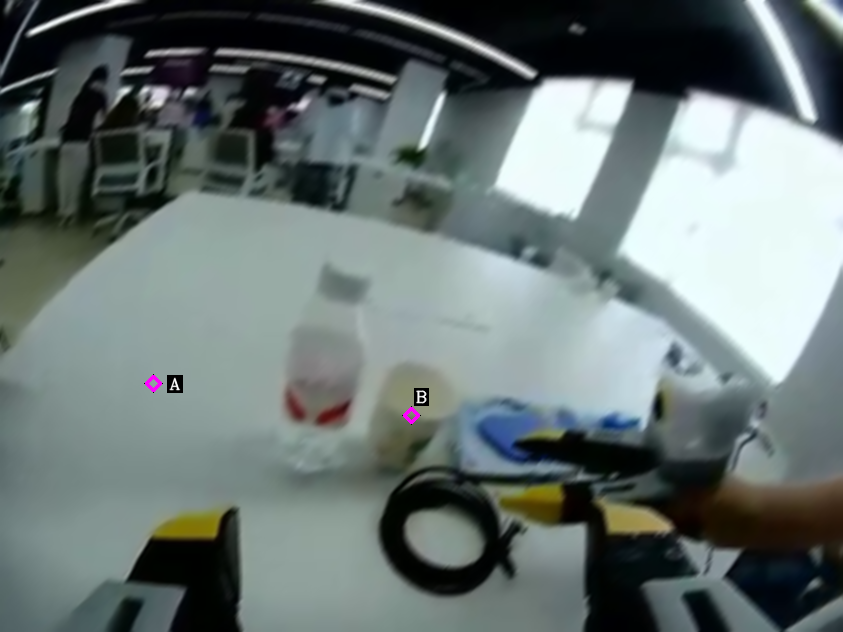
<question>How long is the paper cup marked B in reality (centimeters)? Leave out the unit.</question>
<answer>9.2</answer>
